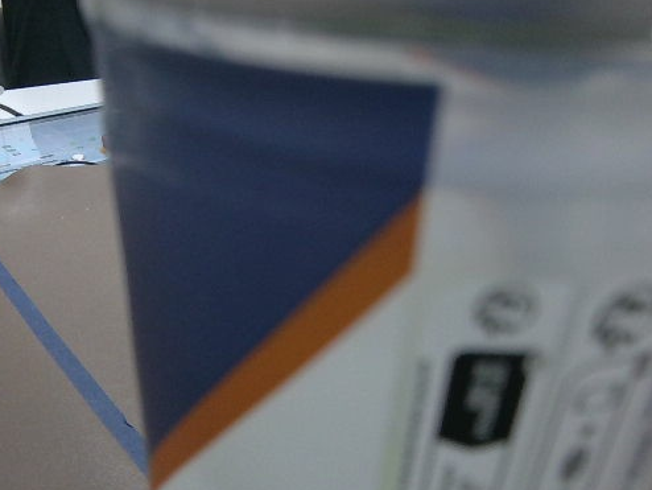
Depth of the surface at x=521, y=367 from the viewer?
The surface at x=521, y=367 appears at a camera distance of 14.2cm.
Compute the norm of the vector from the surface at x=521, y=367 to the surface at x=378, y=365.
The Euclidean distance from the surface at x=521, y=367 to the surface at x=378, y=365 measures 3.5cm.
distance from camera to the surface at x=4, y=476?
The distance between the lens and the surface at x=4, y=476 is 25.7cm.
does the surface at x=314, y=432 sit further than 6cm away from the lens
yes
